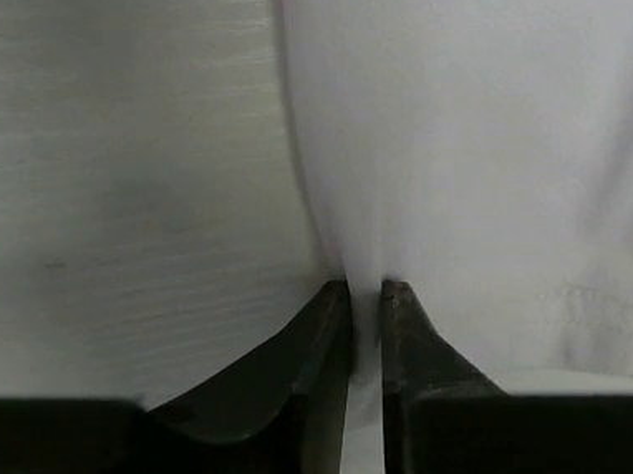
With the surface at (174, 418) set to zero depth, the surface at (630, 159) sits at 0.08m.
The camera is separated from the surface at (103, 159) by 0.12m.
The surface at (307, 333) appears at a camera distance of 0.11m.
